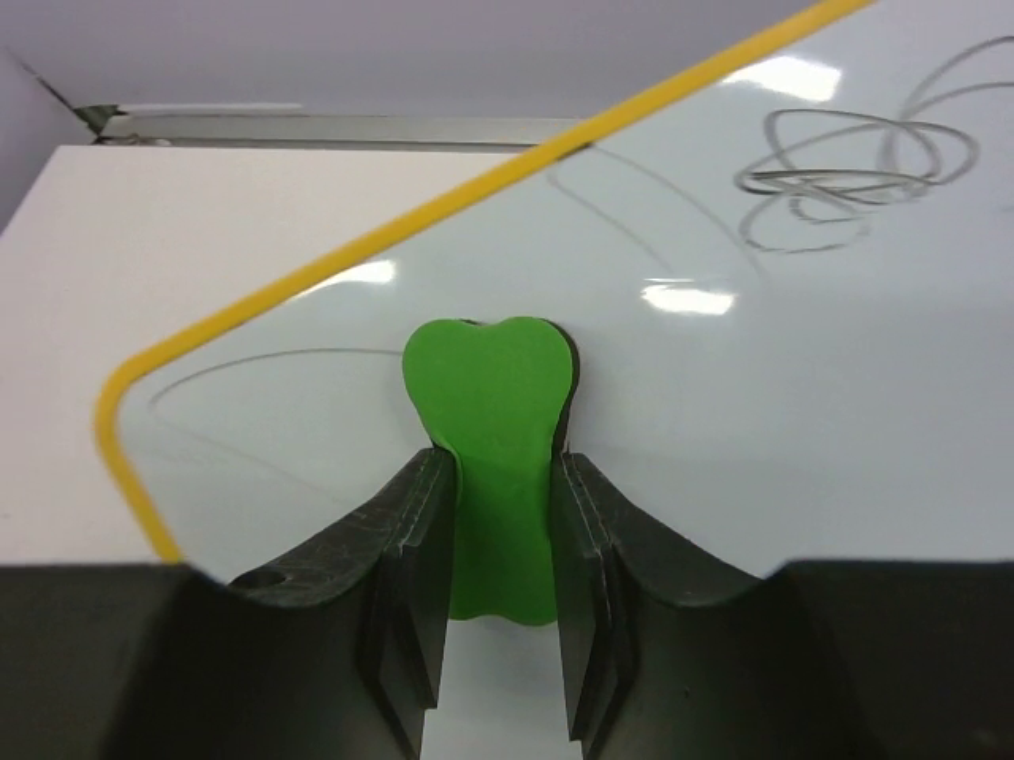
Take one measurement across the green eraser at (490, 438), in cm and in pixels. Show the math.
Actual size ~ 6.6 cm
Edge pixels: (490, 325), (490, 613)
Apparent size = 613 - 325 = 288 px
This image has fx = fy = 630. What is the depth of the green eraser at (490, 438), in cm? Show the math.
Distance from the camera = focal length * actual size / apparent size = 630 * 6.6 / 288 = 14.4 cm
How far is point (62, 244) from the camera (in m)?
0.409
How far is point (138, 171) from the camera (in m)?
0.421
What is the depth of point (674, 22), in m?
0.309
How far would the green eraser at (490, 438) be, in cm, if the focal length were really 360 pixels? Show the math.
Distance from the camera = focal length * actual size / apparent size = 360 * 6.6 / 288 = 8.2 cm
